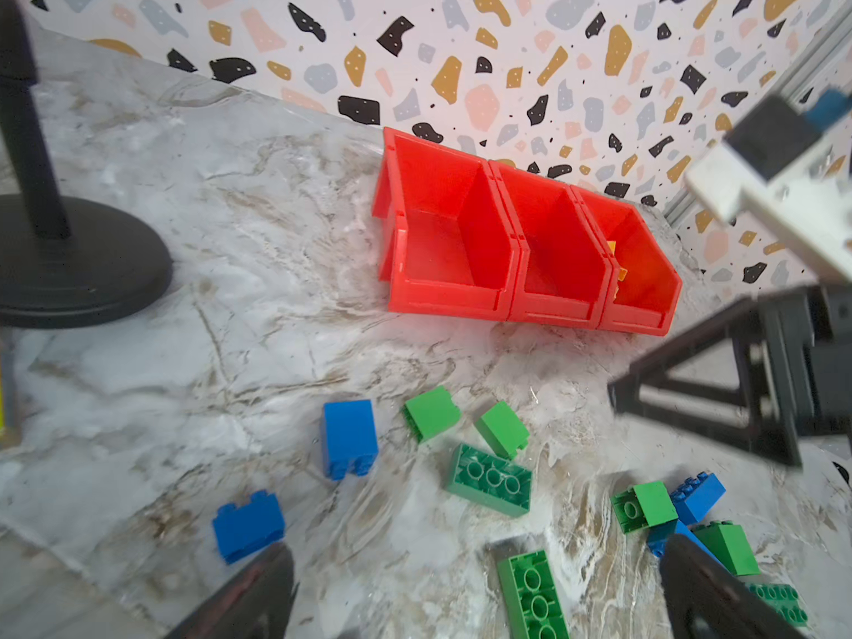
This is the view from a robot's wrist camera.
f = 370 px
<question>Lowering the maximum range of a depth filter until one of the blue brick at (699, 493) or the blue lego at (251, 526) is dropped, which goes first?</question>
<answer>the blue brick</answer>
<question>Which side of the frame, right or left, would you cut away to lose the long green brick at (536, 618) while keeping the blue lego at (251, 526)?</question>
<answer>right</answer>
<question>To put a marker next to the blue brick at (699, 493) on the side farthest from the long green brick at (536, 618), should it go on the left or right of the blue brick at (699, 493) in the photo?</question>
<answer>right</answer>
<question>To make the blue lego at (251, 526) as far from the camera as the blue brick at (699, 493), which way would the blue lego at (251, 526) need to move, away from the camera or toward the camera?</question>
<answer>away from the camera</answer>
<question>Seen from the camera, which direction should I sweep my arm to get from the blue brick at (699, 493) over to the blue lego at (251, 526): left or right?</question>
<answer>left</answer>
